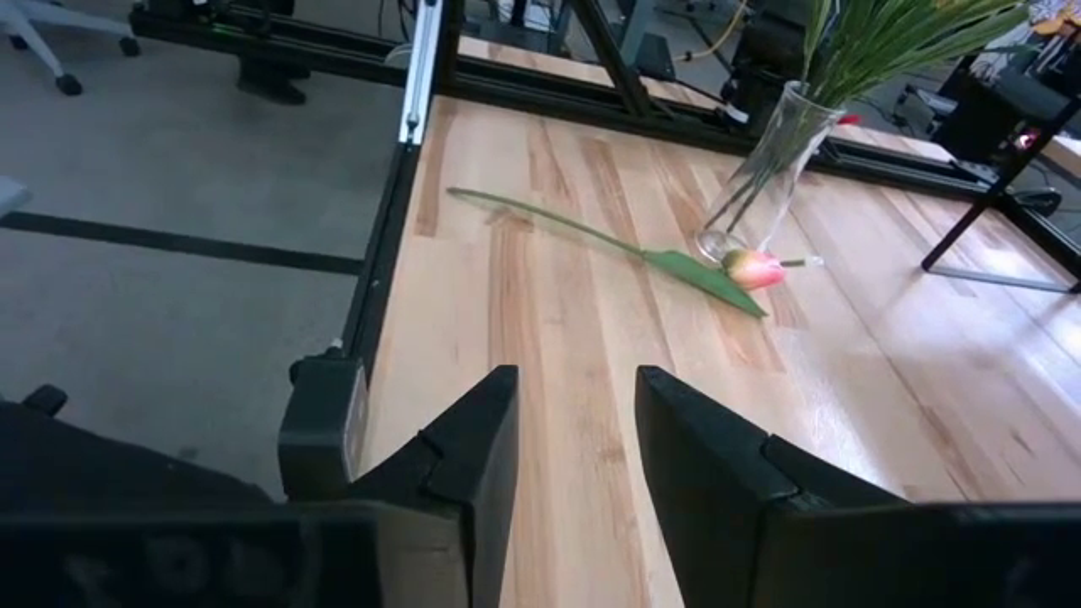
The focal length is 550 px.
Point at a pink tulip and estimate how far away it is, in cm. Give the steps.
Position in the image: (752, 267)
Endpoints: (725, 270), (784, 270)
Size in pixels = 784 - 725 = 59 px
Actual size ≈ 4.5 cm
Depth = focal length · actual size / size in pixels = 550 · 4.5 / 59 = 41.9 cm
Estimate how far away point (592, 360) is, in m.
0.347
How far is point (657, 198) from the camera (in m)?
0.517
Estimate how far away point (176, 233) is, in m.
1.435
